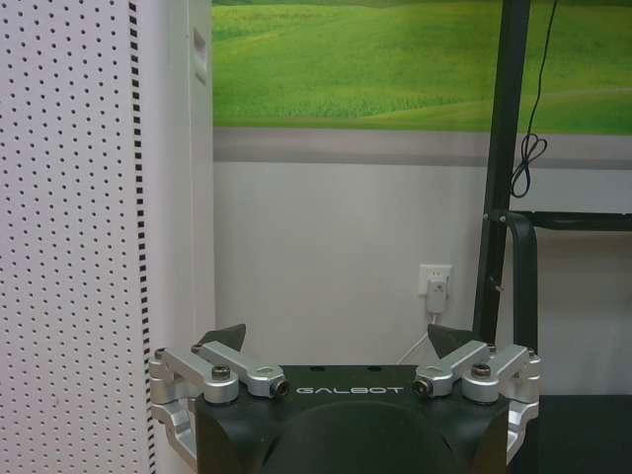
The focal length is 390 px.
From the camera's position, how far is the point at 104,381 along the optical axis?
1.650 ft

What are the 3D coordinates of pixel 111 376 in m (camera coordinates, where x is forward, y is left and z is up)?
(0.502, 0.269, -0.174)

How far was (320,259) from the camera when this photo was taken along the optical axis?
3.342 feet

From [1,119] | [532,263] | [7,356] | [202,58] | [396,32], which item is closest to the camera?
[1,119]

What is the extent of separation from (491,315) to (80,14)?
3.011ft

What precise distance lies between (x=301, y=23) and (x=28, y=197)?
0.728 m

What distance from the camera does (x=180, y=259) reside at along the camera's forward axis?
0.542 m

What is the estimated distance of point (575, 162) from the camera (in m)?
0.980

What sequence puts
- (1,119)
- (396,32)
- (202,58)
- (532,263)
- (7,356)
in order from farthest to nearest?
(396,32) > (532,263) > (202,58) > (7,356) > (1,119)

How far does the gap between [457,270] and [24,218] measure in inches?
36.26

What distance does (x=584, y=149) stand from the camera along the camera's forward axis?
975mm

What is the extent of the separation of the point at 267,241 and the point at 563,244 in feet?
2.555

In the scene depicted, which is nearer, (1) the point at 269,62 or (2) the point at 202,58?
(2) the point at 202,58

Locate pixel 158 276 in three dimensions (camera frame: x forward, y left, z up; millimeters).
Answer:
(498, 204, -43)

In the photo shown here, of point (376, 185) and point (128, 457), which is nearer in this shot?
point (128, 457)

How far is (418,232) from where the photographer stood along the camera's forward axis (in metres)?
1.008

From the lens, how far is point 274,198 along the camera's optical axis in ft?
3.253

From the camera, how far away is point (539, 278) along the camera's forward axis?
103.0cm

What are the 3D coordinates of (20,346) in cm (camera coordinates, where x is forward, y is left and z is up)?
(49.4, 38.2, -13.3)

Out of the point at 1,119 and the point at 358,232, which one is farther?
the point at 358,232

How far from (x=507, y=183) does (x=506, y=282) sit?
315 millimetres

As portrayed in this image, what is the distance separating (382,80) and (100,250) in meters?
0.755

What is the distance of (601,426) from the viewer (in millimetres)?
918
